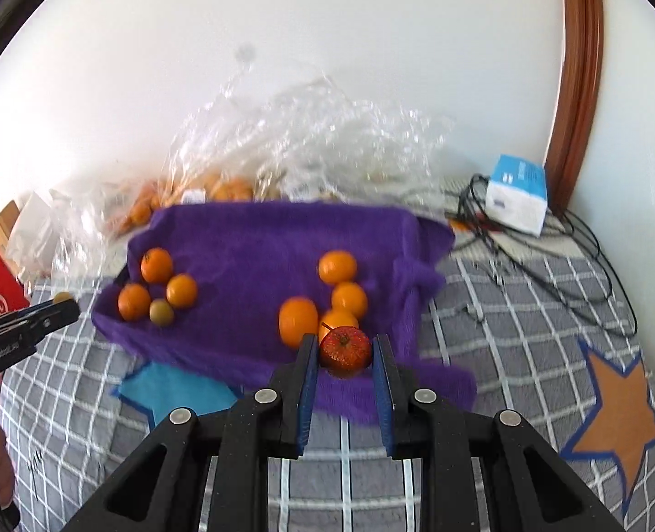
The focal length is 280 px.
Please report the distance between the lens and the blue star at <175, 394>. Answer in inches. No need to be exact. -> 8in.
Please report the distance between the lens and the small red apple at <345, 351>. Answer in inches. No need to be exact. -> 4in.
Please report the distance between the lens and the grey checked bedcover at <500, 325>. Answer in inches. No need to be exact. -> 9in.
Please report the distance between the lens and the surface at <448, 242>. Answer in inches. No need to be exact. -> 12in.
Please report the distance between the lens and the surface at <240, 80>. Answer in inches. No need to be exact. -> 14in.
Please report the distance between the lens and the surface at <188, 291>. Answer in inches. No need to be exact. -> 10in.
